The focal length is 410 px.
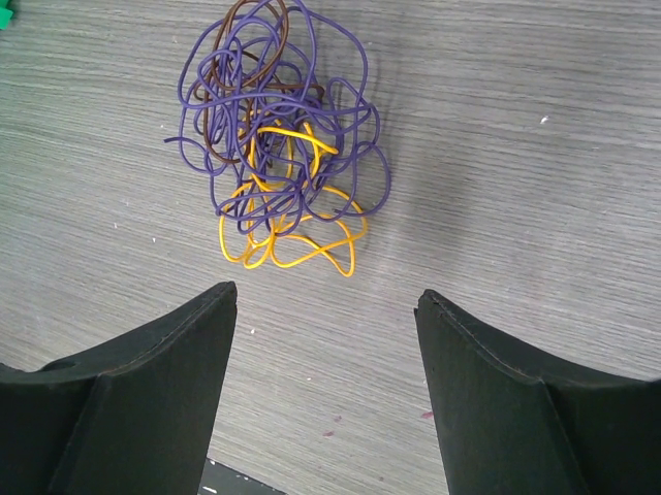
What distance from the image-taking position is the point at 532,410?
0.064m

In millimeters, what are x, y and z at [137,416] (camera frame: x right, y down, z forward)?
(-37, 32, 76)

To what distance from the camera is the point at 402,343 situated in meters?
0.240

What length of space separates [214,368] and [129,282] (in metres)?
0.209

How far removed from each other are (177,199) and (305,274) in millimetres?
100

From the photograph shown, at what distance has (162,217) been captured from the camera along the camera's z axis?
274mm

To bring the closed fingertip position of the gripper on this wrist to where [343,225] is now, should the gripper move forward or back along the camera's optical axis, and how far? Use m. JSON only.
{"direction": "forward", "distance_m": 0.065}

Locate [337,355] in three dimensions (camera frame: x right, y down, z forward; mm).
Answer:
(3, 69, 257)

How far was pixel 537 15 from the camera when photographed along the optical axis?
0.583 ft

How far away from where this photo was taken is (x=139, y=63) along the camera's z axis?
25.0 cm

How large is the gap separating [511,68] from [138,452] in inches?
8.01

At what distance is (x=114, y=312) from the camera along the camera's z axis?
0.314m

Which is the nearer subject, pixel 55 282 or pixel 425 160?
pixel 425 160

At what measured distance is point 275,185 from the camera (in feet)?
0.786

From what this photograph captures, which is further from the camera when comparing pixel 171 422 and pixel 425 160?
pixel 425 160

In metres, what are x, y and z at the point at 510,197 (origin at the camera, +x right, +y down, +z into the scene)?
(0.089, -0.025, 0.200)

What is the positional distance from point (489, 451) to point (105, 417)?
0.072 metres

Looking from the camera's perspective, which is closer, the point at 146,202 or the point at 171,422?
the point at 171,422

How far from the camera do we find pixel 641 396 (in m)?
0.044

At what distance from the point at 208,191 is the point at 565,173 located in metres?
0.201

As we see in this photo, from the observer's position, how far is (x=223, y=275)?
0.270 meters

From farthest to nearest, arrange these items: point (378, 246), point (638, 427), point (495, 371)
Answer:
point (378, 246) → point (495, 371) → point (638, 427)

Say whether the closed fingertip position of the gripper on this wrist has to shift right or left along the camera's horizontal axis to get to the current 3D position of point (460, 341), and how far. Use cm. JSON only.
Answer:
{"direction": "right", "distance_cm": 3.4}

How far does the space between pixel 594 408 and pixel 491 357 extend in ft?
0.112

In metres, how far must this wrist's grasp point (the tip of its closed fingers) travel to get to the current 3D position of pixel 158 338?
0.068

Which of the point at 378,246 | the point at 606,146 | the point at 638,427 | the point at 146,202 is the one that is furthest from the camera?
the point at 146,202

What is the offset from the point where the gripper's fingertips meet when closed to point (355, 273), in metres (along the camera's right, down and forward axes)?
(0.017, -0.002, 0.089)
